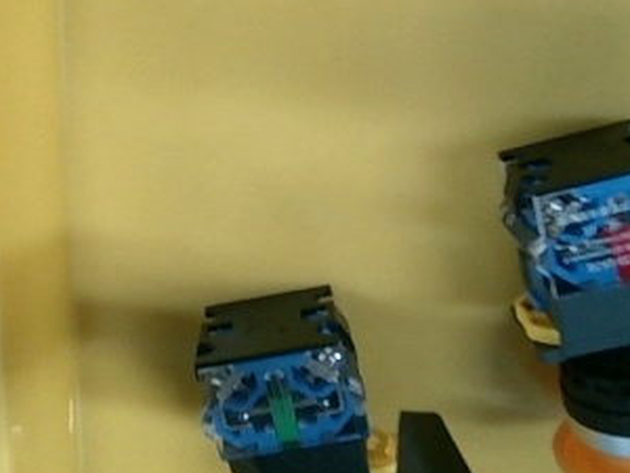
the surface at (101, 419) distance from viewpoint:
9 in
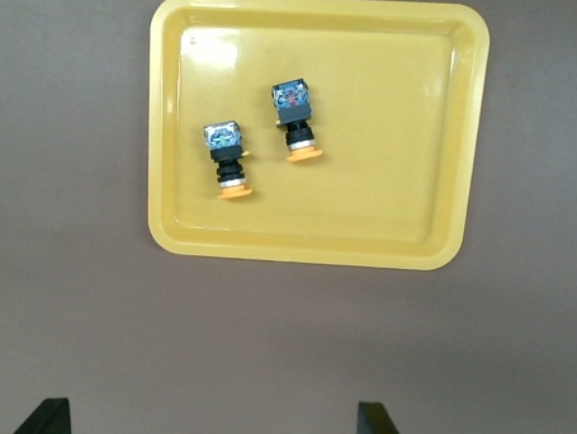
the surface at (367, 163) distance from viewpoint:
21 in
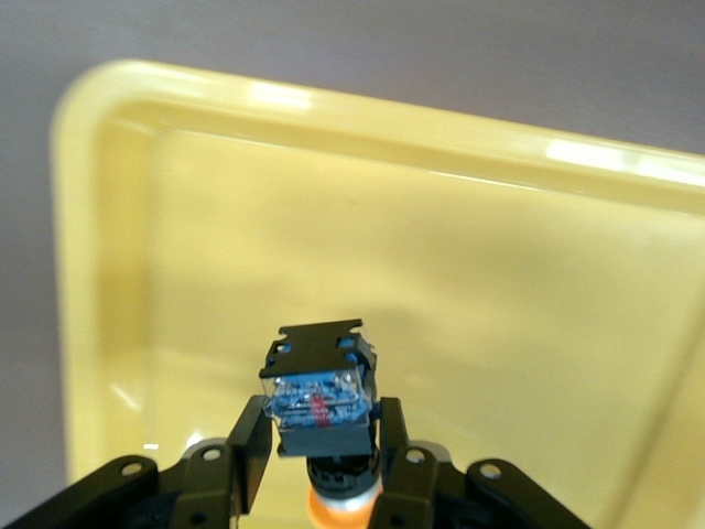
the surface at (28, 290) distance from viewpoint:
8 in
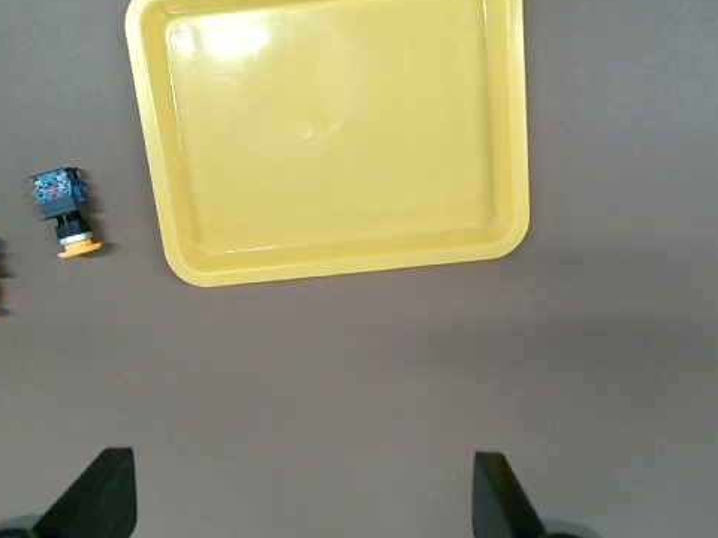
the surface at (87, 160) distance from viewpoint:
21 in
